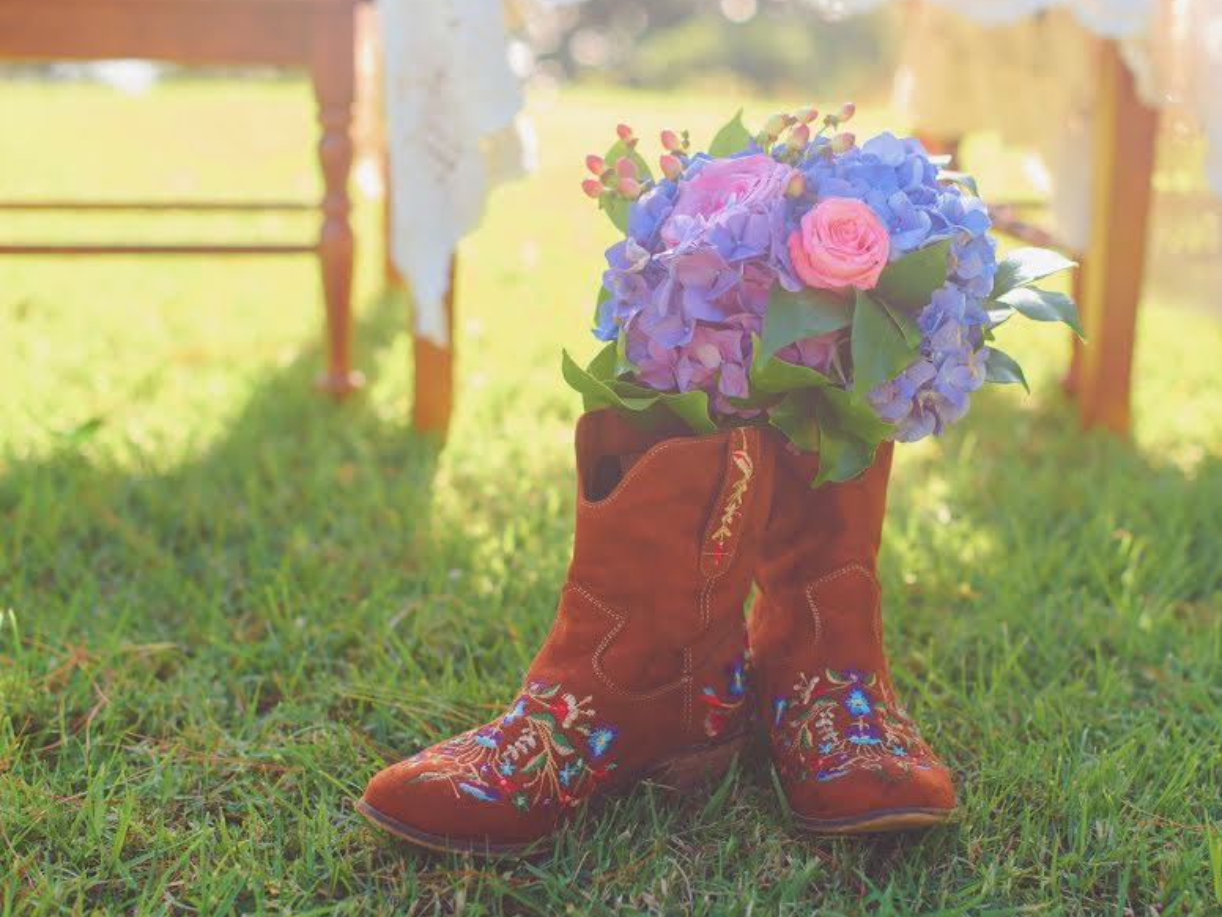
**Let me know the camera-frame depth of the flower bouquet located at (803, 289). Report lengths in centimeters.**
105.4 cm.

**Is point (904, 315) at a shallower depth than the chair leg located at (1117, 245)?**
yes

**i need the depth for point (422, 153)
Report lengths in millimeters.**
Close to 1541 mm.

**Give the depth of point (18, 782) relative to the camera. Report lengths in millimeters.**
Approximately 1101 mm.

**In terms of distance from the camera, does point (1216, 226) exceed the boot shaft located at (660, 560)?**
yes

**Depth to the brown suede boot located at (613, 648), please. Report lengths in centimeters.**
Depth: 110.7 cm.

